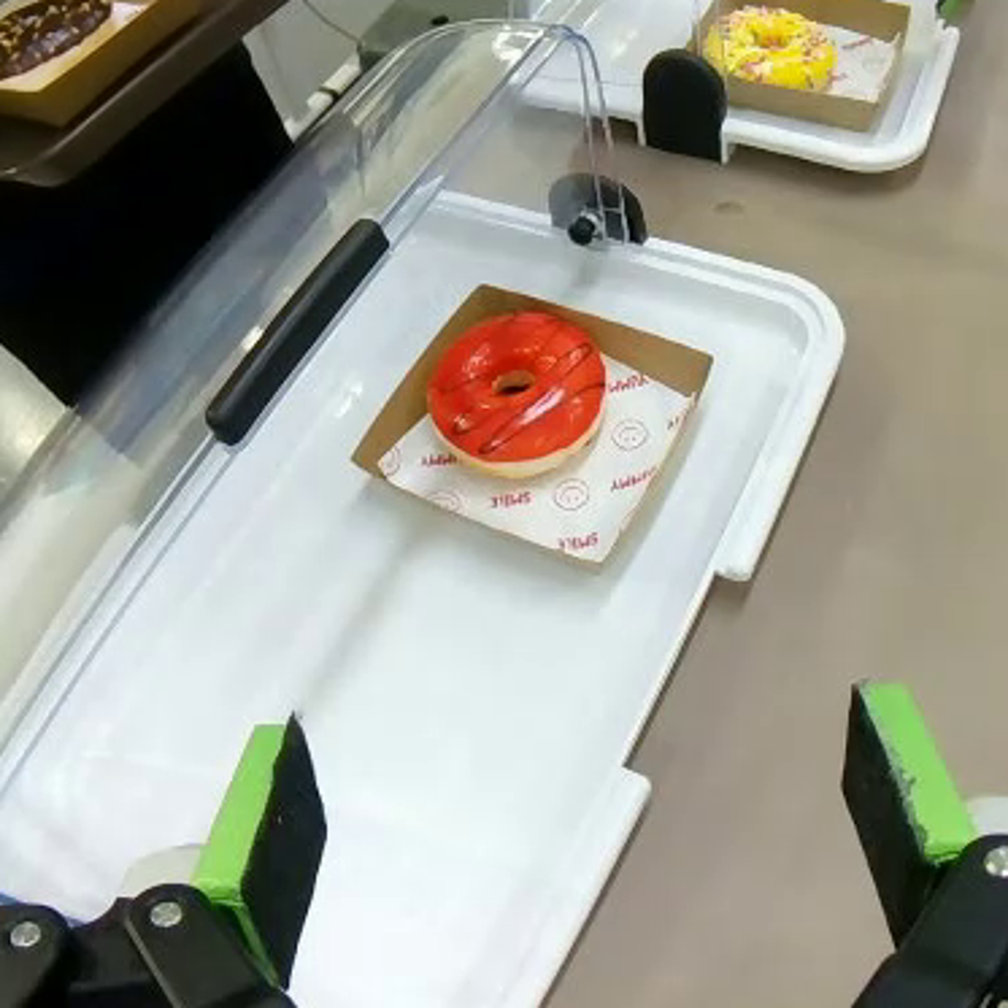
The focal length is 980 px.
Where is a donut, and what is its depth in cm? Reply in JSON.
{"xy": [517, 387], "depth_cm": 49.5}
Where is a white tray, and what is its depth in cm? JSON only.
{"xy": [468, 676], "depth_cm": 44.0}
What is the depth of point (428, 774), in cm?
41.5
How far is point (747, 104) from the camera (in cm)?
62.0
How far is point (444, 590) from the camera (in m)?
0.468
